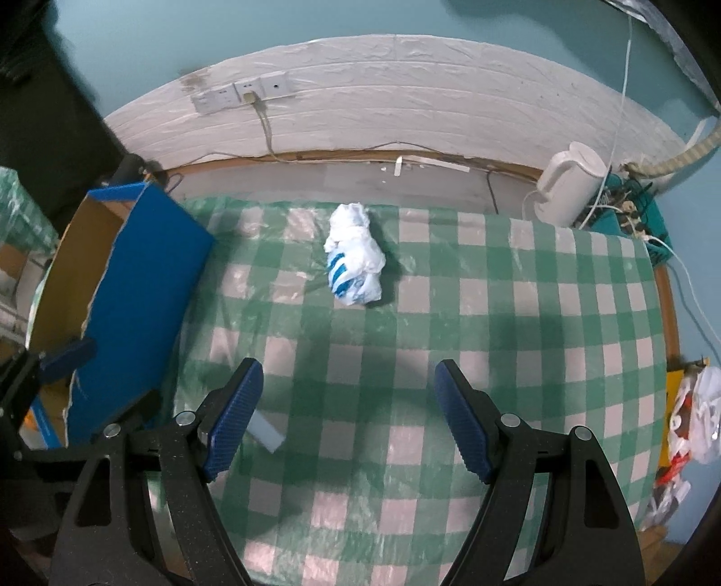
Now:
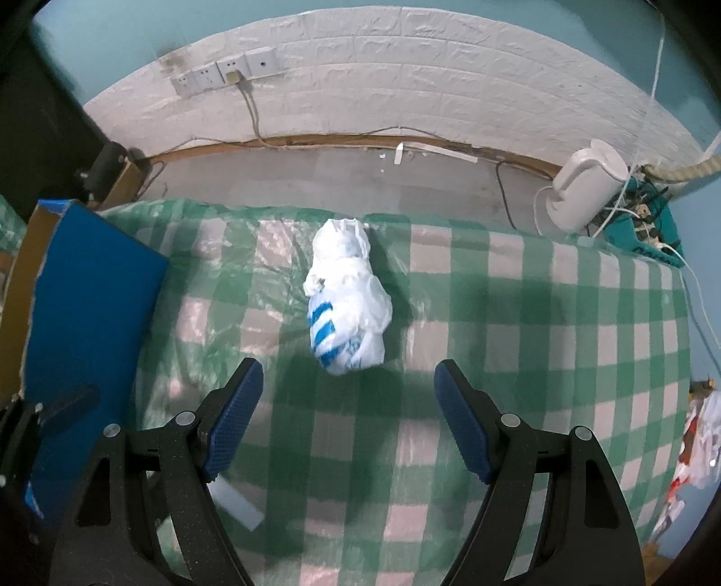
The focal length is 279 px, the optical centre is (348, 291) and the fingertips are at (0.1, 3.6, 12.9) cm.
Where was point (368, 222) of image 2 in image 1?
[368, 207]
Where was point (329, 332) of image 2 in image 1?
[342, 271]
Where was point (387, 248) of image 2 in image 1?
[382, 225]
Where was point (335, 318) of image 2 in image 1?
[347, 262]
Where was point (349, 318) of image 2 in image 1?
[356, 261]
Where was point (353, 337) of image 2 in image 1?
[358, 276]
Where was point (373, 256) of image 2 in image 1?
[372, 228]
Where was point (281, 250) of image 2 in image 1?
[306, 229]
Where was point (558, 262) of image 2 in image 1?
[516, 234]
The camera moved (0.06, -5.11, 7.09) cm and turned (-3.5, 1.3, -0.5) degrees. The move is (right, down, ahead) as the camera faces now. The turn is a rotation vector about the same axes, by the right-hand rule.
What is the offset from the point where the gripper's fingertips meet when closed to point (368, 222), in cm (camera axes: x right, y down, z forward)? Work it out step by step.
Match in image 1: (368, 207)
Lens distortion: small
With the camera's turn undone = (368, 207) rotated by (3.5, -1.3, 0.5) degrees = (363, 188)
Disparity in y = 188 − 222 = -34 px
Pixels from centre = 188 − 291 = -103 px
Depth = (focal length × move down − pixels from centre × move ahead) ÷ disparity = (279 × (-5.11) − (-103) × 7.09) ÷ (-34) = (-1425.69 − (-730.27)) ÷ (-34) = -695.42 ÷ (-34) = 20.5 cm
Right of the camera ≈ 1.5 cm
Down from the camera ≈ -5.3 cm
From the fingertips = (right, down, depth) − fingertips = (1.5, -5.3, 20.5) − (0.1, 3.6, 12.9) = (1.4, -8.9, 7.6) cm
Between the fingers? no
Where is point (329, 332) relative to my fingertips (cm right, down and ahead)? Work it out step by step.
Match in image 1: (342, 271)
Lens distortion: small
With the camera's turn undone = (342, 271) rotated by (3.5, -1.3, 0.5) degrees = (336, 254)
Disparity in y = 254 − 332 = -78 px
Pixels from centre = 254 − 291 = -37 px
Depth = (focal length × move down − pixels from centre × move ahead) ÷ disparity = (279 × (-5.11) − (-37) × 7.09) ÷ (-78) = (-1425.69 − (-262.33)) ÷ (-78) = -1163.36 ÷ (-78) = 14.9 cm
Right of the camera = (x − centre x) × depth ÷ focal length = (329 − 348) × 14.9 ÷ 279 = -1.0 cm
Down from the camera = (y − centre y) × depth ÷ focal length = (332 − 291) × 14.9 ÷ 279 = 2.2 cm
From the fingertips = (right, down, depth) − fingertips = (-1.0, 2.2, 14.9) − (0.1, 3.6, 12.9) = (-1.1, -1.4, 2.0) cm
Between the fingers? no
